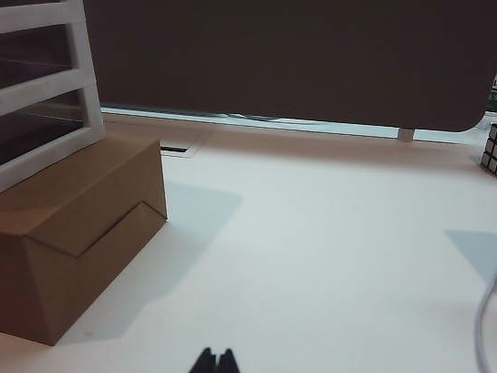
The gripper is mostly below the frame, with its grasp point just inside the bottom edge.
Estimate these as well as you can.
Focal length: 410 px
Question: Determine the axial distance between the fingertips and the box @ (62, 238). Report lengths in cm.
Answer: about 16 cm

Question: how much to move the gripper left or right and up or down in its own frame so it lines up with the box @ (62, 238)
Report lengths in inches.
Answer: 5 in to the left; 3 in down

